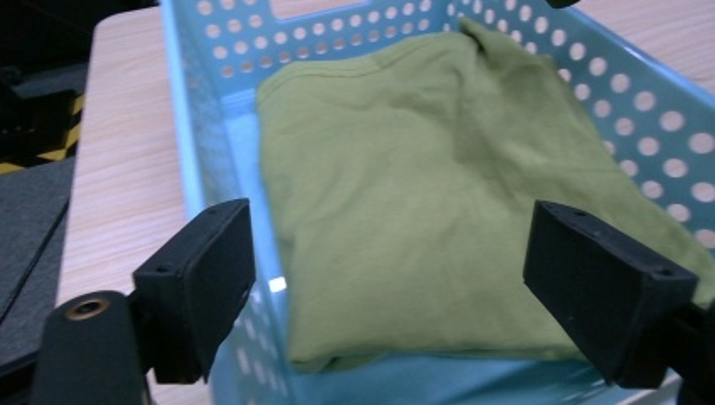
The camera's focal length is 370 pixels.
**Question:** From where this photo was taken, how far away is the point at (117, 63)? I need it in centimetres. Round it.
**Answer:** 33

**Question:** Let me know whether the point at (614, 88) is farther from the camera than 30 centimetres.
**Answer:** No

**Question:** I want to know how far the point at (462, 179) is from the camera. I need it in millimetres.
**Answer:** 206

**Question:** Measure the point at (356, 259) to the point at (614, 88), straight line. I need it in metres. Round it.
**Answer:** 0.16

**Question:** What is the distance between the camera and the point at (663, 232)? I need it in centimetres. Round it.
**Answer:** 16

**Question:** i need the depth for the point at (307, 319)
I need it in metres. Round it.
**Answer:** 0.15

